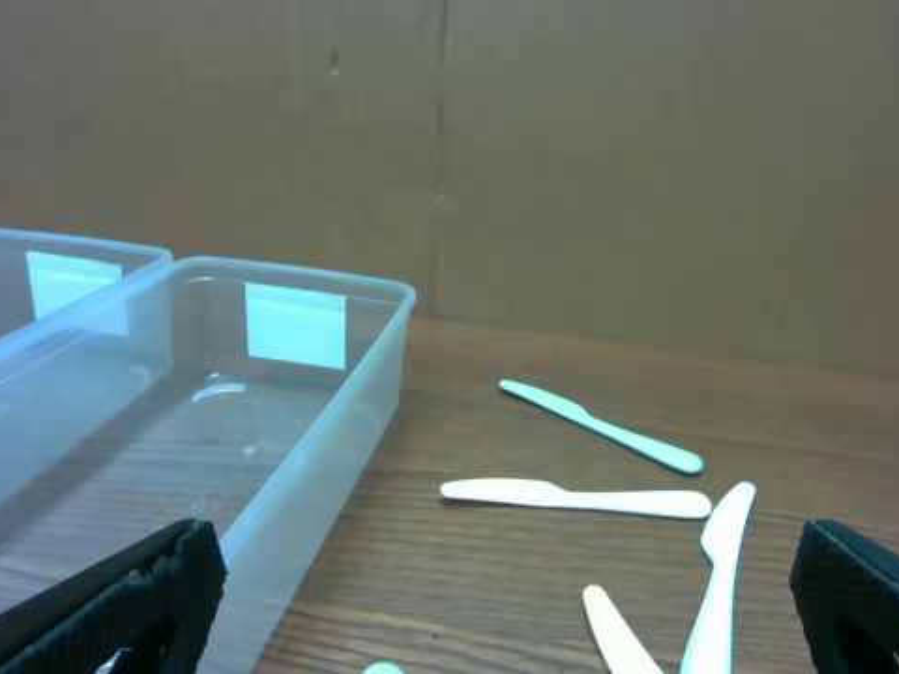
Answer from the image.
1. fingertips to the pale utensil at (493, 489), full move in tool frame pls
0.5cm to the left, then 18.7cm down, then 24.8cm forward
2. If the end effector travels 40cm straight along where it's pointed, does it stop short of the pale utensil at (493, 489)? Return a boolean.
False
